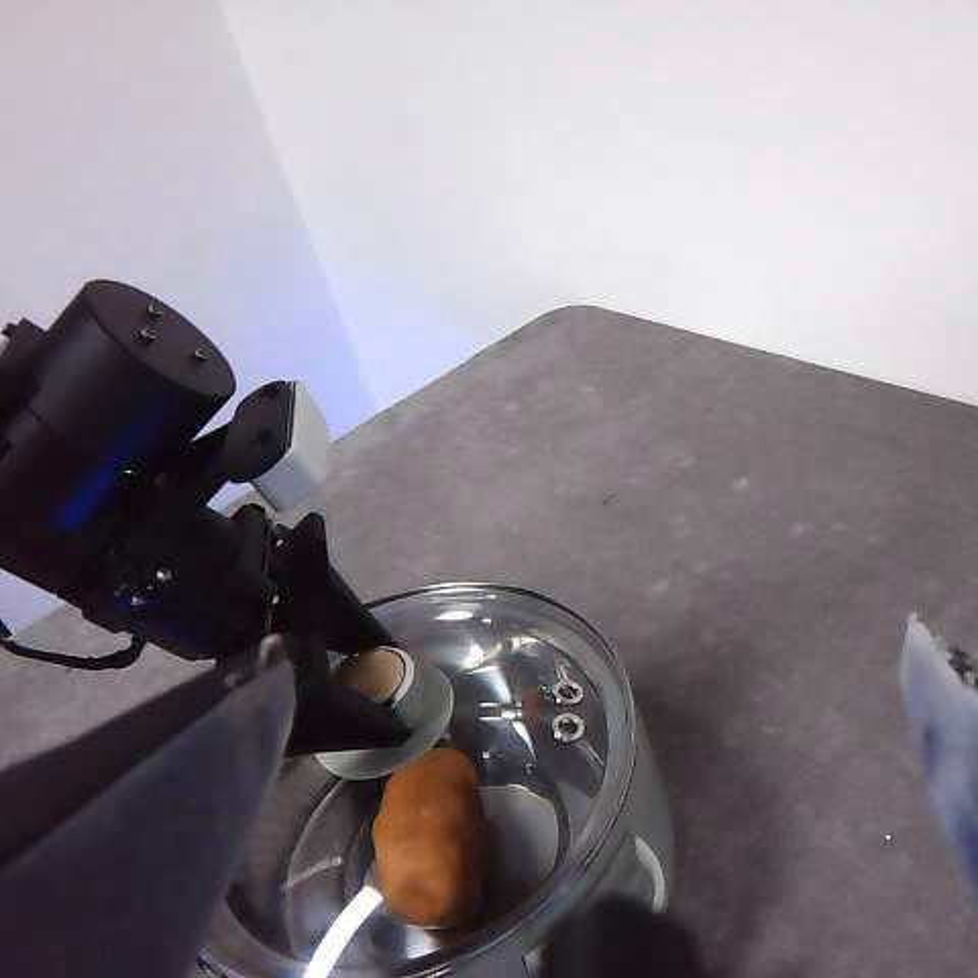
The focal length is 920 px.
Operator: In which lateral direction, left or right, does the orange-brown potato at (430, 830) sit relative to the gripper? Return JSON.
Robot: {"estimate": "left"}
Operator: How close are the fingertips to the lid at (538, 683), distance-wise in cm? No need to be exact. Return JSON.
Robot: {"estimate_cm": 41}
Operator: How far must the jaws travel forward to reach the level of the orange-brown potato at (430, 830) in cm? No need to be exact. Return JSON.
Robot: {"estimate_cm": 25}
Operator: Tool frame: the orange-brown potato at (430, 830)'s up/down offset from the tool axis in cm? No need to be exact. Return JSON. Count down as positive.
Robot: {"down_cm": 26}
